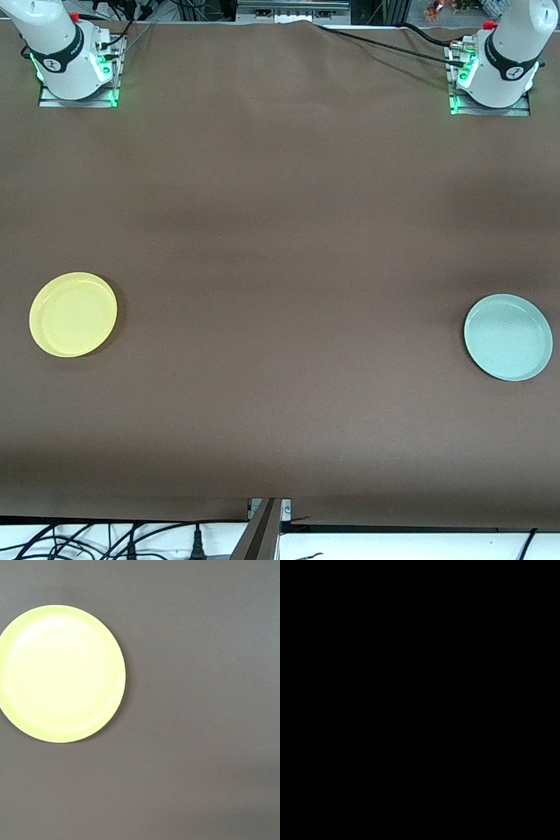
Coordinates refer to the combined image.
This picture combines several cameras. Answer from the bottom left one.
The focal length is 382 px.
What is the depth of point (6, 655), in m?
0.521
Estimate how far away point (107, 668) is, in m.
0.527
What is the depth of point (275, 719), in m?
0.545
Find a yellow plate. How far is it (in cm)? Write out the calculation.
Position in the image: (58, 674)
Edges: (58, 605), (58, 742)
Size in pixels = 742 − 605 = 137 px
True size ≈ 18.6 cm
Depth = focal length × true size ÷ size in pixels = 382 × 18.6 ÷ 137 = 51.9 cm
